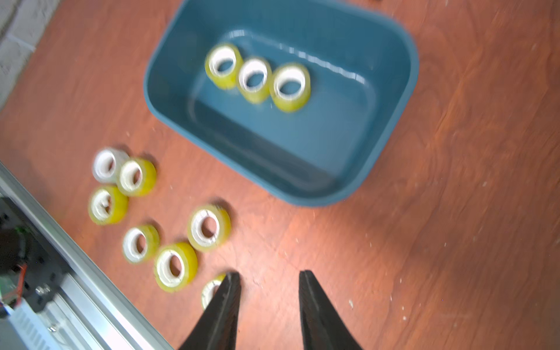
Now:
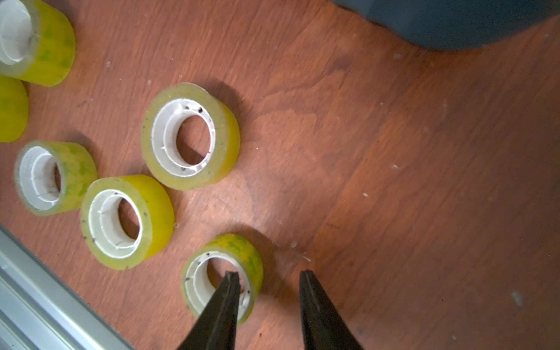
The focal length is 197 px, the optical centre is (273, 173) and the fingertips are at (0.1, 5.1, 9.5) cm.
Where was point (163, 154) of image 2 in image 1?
[195, 234]
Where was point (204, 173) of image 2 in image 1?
[214, 244]
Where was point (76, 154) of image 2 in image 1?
[152, 232]
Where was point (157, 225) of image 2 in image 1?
[190, 269]
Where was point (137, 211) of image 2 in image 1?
[182, 262]
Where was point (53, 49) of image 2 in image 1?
[147, 182]
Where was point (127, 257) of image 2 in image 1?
[175, 286]
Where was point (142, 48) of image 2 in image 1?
[188, 182]
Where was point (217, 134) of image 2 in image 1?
[220, 227]
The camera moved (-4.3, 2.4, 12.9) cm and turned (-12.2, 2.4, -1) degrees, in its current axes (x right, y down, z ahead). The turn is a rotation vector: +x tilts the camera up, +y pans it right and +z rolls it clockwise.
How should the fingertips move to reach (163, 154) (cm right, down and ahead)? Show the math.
Match in image 1: (195, 234)
Lens distortion: small, but non-square pixels can throw off triangulation
Depth ≈ 10.0 cm
Right of the camera = (x - centre x) × depth / focal length = (163 - 273) × 10.0 / 197 = -5.6 cm
Down from the camera = (y - centre y) × depth / focal length = (154 - 173) × 10.0 / 197 = -1.0 cm
From the fingertips = (right, down, depth) - fingertips = (-5.6, -1.0, 10.0) - (0.1, 5.1, 9.5) = (-5.7, -6.1, 0.5) cm
If I closed now, would that point be between the fingertips? no
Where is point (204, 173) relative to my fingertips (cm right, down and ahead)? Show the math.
Match in image 1: (214, 244)
Lens distortion: small, but non-square pixels can throw off triangulation
Depth ≈ 9.4 cm
Right of the camera = (x - centre x) × depth / focal length = (204 - 273) × 9.4 / 197 = -3.3 cm
Down from the camera = (y - centre y) × depth / focal length = (173 - 173) × 9.4 / 197 = 0.0 cm
From the fingertips = (right, down, depth) - fingertips = (-3.3, 0.0, 9.4) - (0.1, 5.1, 9.5) = (-3.4, -5.1, -0.1) cm
If I closed now, would that point be between the fingertips? no
